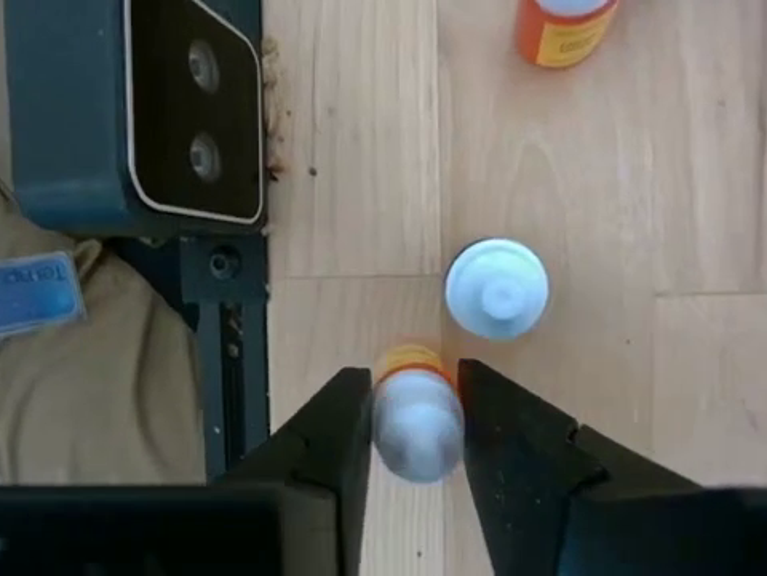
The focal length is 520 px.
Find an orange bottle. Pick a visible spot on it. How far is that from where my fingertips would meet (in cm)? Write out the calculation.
Where the fingertips would meet: at (413, 377), depth ~ 10.9 cm
Orange bottle: at (561, 24), depth ~ 9.5 cm
Ahead = object depth - fingertip depth = 9.5 - 10.9 = -1.4 cm
Right of the fingertips ~ 2.6 cm
Down from the fingertips ~ -6.7 cm
Total distance = sqrt(ahead**2 + right**2 + down**2) = sqrt((-1.4)**2 + 2.6**2 + (-6.7)**2) = 7.3 cm
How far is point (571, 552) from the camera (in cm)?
5.9
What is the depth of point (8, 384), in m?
0.403
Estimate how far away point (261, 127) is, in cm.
12.2
